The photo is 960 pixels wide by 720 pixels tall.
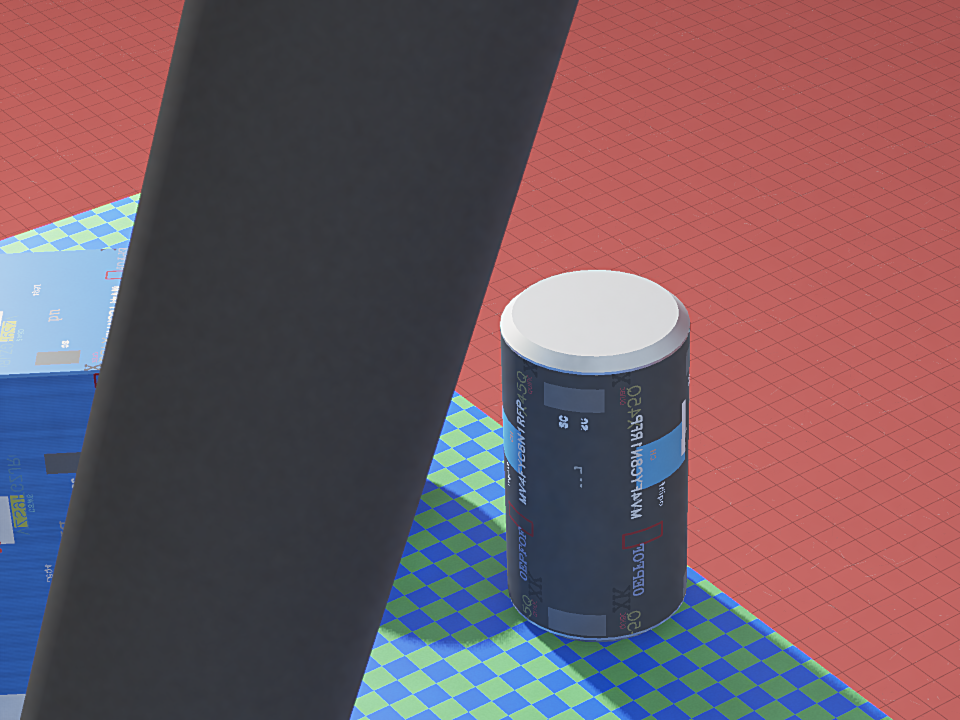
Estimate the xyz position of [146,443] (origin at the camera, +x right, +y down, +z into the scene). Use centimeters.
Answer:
(-6.1, 1.5, 50.7)

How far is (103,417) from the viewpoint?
1.701 feet

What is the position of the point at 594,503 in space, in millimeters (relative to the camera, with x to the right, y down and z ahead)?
(40, 50, 972)

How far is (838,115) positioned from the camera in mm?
2935

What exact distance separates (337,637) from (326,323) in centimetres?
7.8

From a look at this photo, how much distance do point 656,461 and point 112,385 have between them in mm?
476

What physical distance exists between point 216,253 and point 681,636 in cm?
55.7

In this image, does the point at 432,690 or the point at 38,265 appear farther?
the point at 432,690

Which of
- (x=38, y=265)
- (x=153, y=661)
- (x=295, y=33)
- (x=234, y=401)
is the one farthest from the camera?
(x=38, y=265)

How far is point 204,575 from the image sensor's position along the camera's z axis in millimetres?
513

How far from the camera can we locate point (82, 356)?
79.8 cm

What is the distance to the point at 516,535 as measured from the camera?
100.1cm

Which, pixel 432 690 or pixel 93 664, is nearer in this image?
pixel 93 664

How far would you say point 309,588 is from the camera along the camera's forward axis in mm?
518

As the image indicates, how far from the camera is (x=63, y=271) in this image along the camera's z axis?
839 millimetres

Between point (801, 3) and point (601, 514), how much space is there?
7.439 feet

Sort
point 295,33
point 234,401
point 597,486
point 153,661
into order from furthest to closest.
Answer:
point 597,486, point 153,661, point 234,401, point 295,33

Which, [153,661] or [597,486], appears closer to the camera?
[153,661]

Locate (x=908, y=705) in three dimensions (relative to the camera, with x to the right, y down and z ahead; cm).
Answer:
(32.4, 26.1, 211.1)

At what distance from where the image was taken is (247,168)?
1.536 feet

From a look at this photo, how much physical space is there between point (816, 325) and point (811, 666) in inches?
63.11

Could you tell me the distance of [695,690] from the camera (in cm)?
98.4

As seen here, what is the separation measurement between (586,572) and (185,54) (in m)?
0.534
